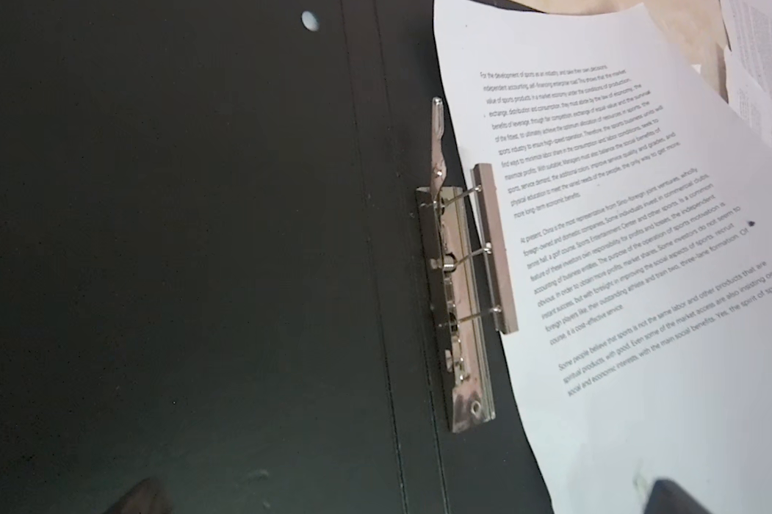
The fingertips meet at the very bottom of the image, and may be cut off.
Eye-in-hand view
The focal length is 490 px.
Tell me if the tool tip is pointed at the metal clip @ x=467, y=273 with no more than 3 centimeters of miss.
nope
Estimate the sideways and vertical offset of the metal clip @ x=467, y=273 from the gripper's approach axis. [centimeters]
right: 3.2 centimeters, then down: 2.9 centimeters
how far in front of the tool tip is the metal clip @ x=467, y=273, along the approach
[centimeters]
roughly 12.6 centimeters
